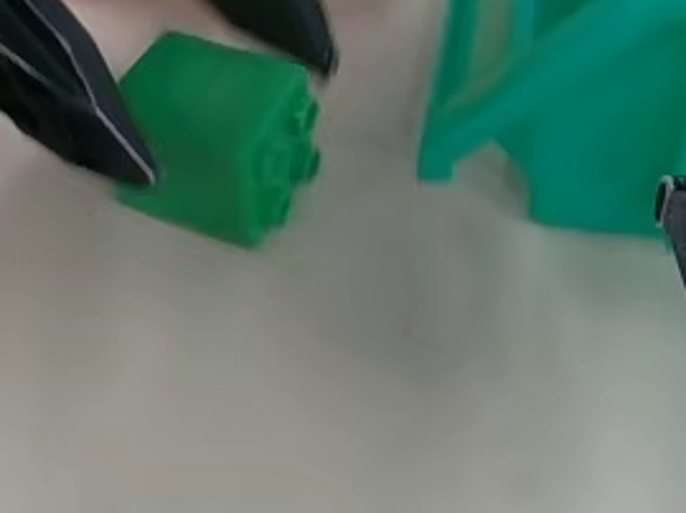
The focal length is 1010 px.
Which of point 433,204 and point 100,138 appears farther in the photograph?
point 433,204

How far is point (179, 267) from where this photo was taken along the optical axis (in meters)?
0.22

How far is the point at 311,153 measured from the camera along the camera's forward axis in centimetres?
23.5

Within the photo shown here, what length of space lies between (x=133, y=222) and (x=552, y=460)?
0.11m

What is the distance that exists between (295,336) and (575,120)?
2.82 inches

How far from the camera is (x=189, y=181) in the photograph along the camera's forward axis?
21.9cm

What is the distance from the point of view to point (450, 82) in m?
0.22

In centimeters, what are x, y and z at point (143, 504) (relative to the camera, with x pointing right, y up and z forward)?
(-3.7, -4.5, 18.9)

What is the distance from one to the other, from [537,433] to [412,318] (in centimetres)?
3.4

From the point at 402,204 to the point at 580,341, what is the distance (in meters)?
0.05

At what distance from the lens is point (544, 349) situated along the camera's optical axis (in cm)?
20.8

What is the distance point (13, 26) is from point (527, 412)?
4.77 inches

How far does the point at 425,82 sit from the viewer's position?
10.29 inches

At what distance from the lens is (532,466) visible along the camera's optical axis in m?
0.19

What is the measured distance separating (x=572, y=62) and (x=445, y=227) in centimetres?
5.6

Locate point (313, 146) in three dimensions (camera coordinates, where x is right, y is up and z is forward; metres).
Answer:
(-0.007, 0.028, 0.247)

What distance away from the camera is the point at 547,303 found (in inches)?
8.47

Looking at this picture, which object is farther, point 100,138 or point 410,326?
point 410,326

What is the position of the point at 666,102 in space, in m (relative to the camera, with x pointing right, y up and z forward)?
(0.062, 0.030, 0.194)

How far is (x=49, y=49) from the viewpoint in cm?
17.8
